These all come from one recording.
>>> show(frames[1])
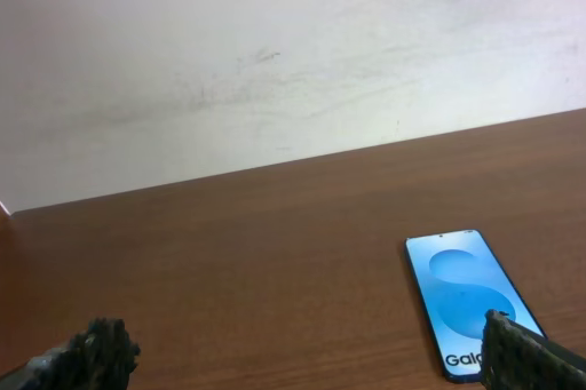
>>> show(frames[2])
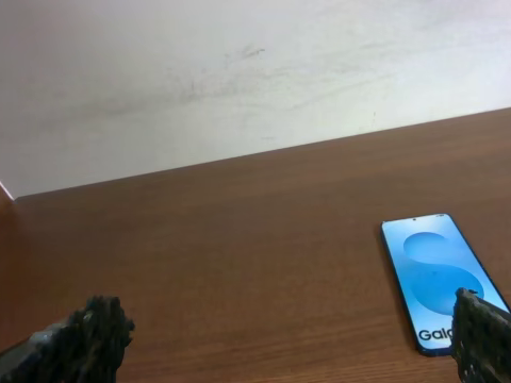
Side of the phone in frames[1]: right.
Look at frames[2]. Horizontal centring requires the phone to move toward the left.
